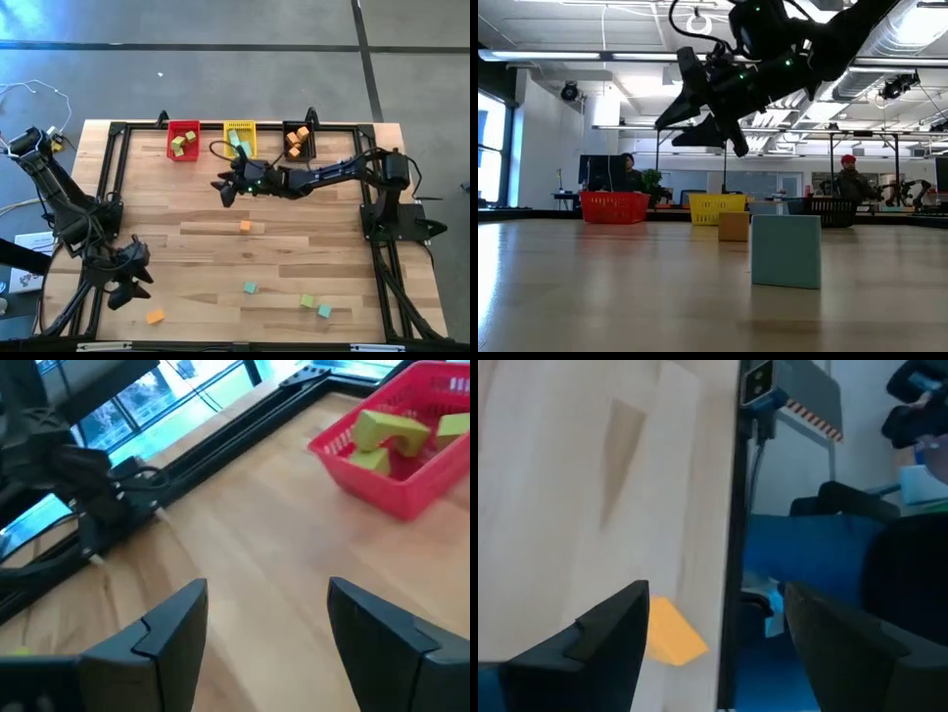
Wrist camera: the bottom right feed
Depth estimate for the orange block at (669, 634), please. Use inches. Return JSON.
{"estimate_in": 10}
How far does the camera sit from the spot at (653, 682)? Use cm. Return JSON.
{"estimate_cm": 25}
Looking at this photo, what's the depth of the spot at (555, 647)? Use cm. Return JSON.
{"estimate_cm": 6}
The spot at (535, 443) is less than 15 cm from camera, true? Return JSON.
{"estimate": false}
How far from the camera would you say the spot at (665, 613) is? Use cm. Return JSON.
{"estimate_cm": 25}
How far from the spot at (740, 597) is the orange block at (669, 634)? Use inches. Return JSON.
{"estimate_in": 4}
